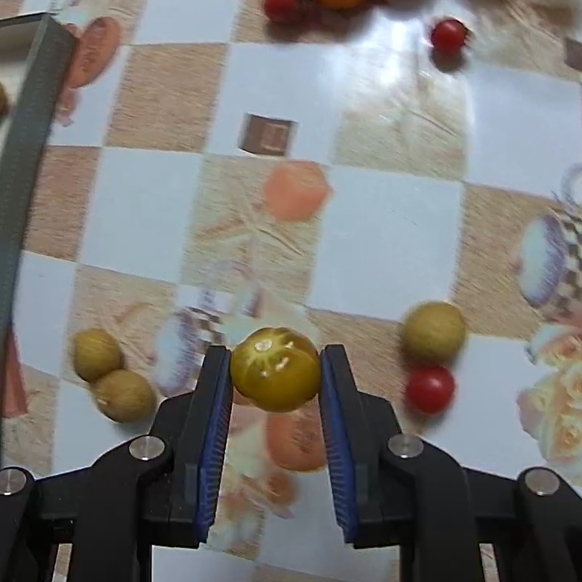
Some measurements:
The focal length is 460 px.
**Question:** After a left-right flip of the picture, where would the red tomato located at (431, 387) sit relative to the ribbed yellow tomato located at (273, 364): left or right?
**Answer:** left

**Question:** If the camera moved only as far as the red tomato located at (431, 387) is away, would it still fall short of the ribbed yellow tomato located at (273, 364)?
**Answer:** no

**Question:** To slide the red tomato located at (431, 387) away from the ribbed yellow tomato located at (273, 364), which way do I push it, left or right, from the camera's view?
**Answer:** right

